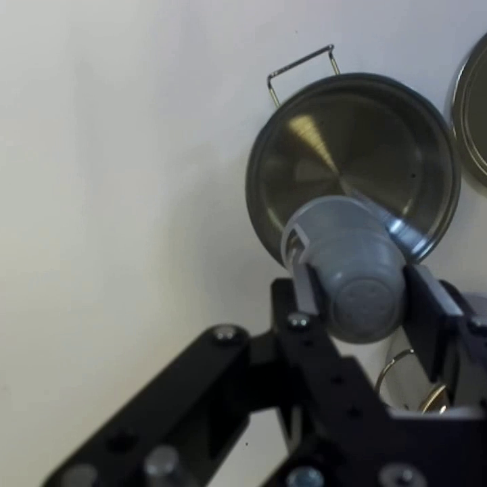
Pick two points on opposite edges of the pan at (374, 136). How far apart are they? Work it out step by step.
True size: about 9.6 cm
Edges: (250, 154), (455, 153)
Size in the image = sqrt((455 - 250)^2 + (154 - 153)^2) = 205 px
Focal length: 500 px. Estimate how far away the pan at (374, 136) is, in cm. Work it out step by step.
Depth = focal length * true size / size in the image = 500 * 9.6 / 205 = 23.4 cm
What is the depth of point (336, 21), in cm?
24.6
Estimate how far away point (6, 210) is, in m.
0.27
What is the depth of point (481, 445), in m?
0.09
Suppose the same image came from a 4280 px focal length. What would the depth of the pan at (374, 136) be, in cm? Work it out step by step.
Depth = focal length * true size / size in the image = 4280 * 9.6 / 205 = 200.4 cm
